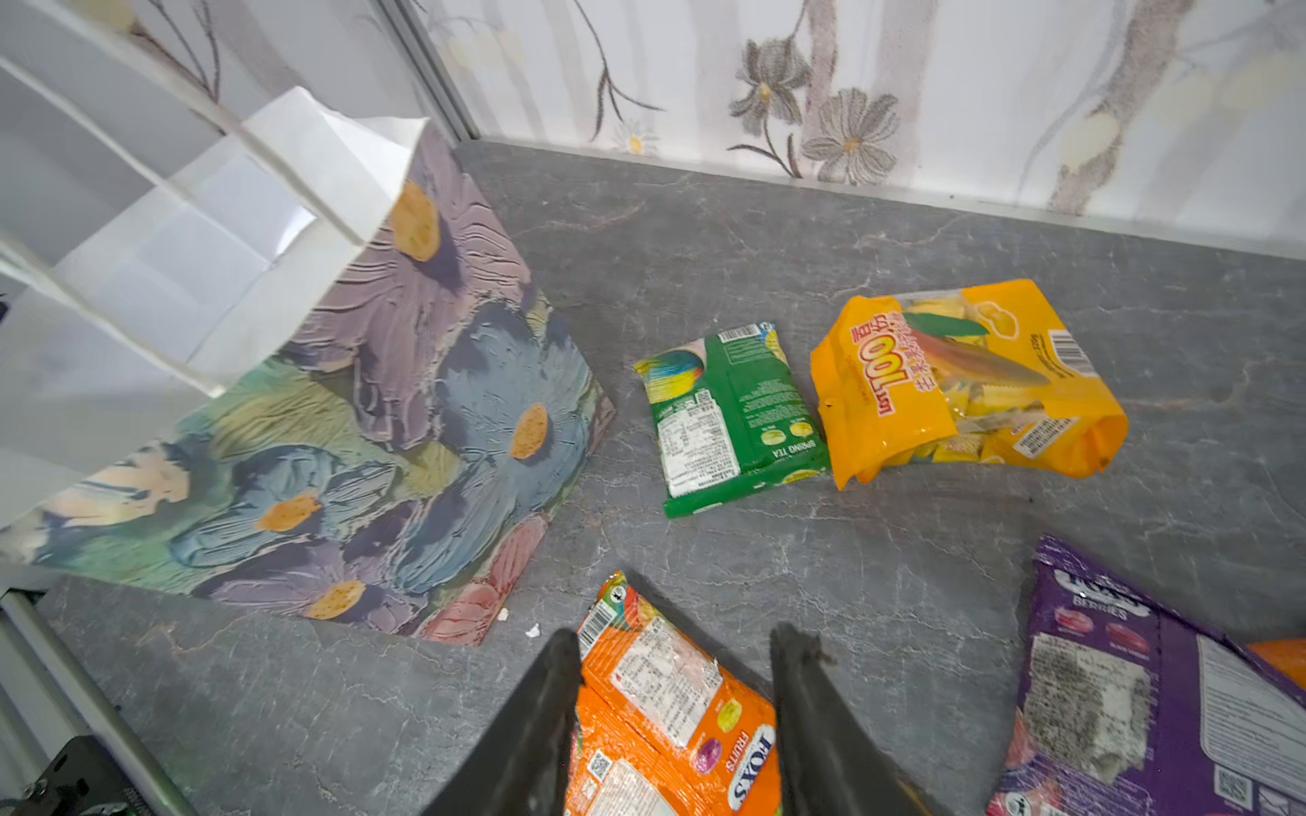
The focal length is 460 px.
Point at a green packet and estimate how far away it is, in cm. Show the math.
Position in the image: (741, 443)
Opposite edges: (702, 338), (750, 493)
Span in pixels = √((750 − 702)² + (493 − 338)²) = 162 px
Physical span ≈ 13.3 cm
Depth = focal length × physical span / span in pixels = 460 × 13.3 / 162 = 37.8 cm
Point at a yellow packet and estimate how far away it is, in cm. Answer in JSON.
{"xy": [954, 375], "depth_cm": 29.4}
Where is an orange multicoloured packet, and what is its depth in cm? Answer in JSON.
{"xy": [673, 743], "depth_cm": 27.2}
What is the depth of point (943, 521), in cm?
33.3
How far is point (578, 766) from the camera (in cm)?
27.4
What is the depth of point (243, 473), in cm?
15.9
